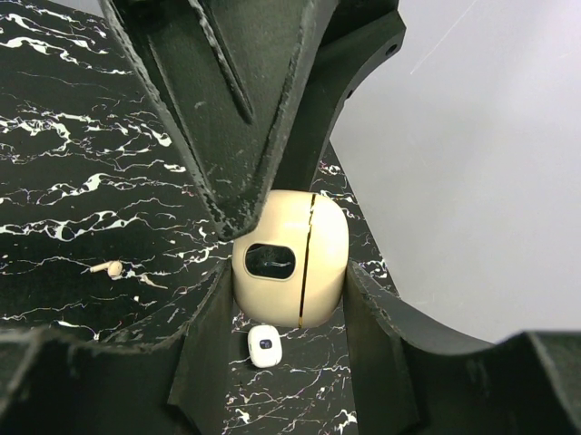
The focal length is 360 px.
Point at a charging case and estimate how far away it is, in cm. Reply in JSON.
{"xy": [290, 258], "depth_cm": 13.0}
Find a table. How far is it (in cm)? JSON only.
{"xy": [73, 181], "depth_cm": 42.7}
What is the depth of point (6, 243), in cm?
35.8
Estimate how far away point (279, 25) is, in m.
0.097
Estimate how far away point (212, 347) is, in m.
0.097
